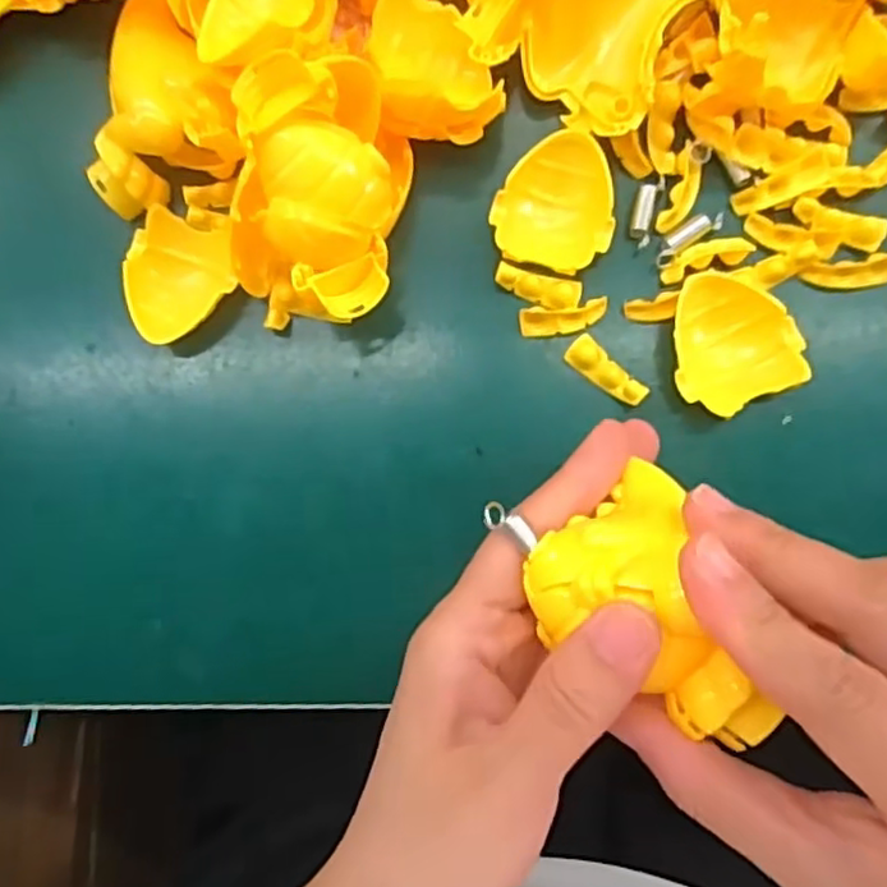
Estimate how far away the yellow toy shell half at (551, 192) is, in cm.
26.6
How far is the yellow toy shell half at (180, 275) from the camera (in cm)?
28.3
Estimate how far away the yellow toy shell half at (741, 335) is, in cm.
26.0
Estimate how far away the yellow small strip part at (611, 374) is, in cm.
26.8
